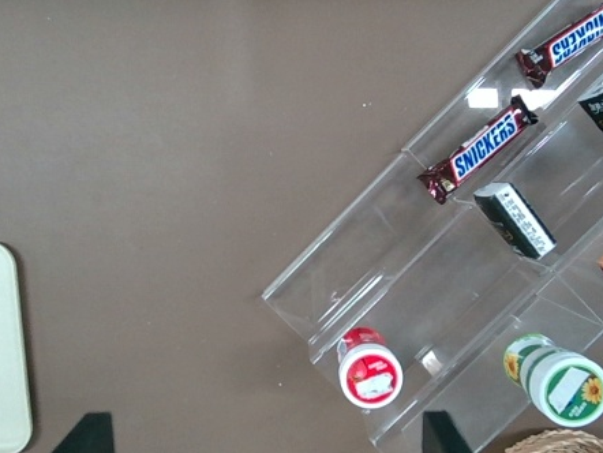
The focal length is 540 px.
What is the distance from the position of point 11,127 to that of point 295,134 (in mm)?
310

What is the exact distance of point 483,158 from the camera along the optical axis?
1.719ft

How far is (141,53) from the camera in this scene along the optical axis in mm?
595

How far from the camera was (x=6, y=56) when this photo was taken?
59.4 cm

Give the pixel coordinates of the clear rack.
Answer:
(516, 261)

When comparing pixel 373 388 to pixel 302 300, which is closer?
pixel 373 388

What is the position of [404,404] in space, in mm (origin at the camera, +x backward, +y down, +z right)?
(-533, 176, 102)

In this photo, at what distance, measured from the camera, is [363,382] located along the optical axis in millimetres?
422

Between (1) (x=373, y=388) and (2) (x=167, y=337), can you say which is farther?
(2) (x=167, y=337)

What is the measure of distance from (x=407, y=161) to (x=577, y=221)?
0.194 meters

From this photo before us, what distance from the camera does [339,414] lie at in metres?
0.624

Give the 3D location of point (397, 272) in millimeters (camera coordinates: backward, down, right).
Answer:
(-609, 52, 108)

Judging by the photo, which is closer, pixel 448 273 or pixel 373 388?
pixel 373 388

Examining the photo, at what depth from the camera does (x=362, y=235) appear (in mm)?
611

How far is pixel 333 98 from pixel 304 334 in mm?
267

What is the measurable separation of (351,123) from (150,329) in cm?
32.5

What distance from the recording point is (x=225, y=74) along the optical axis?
597mm

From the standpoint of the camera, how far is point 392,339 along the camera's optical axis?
607 millimetres
